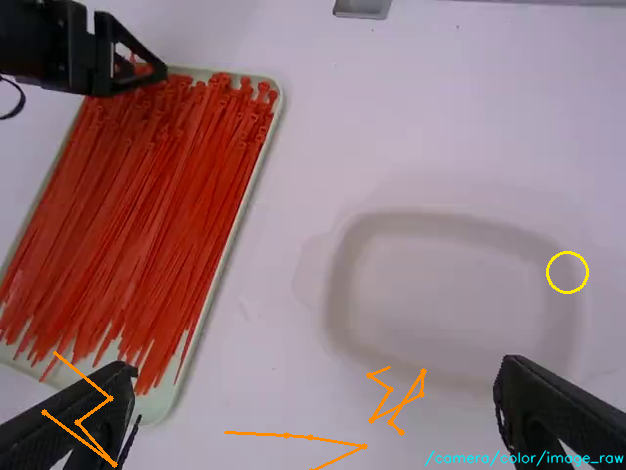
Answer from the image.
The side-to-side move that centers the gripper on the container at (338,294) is 0.020 m to the right.
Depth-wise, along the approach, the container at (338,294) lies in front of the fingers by 0.212 m.
